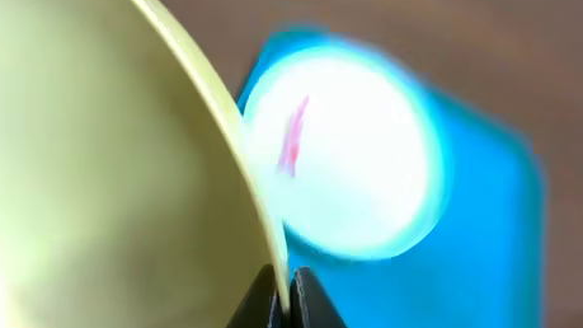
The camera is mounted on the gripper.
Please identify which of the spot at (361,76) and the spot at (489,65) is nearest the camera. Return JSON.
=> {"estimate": "spot at (361,76)"}
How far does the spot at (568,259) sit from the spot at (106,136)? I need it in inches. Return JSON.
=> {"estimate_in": 18.5}
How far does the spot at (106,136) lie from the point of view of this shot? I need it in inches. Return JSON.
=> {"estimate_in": 4.4}
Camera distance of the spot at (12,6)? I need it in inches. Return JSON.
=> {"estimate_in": 4.1}
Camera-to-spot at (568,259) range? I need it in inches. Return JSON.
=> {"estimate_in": 16.8}
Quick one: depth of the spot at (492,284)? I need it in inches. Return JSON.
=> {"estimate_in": 14.8}
